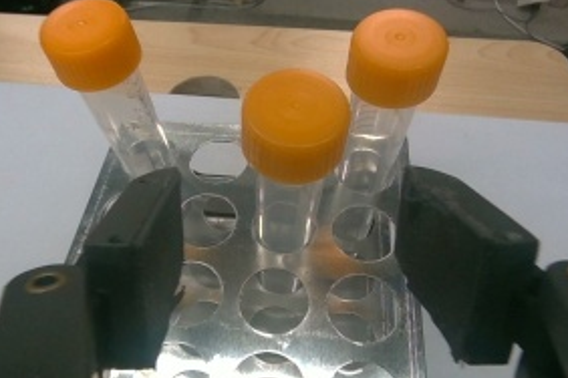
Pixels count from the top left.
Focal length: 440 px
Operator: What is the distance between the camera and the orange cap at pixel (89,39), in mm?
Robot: 95 millimetres
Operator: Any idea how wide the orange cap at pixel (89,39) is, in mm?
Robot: 20 millimetres
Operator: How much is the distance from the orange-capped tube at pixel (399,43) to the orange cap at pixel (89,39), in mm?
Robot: 67 millimetres
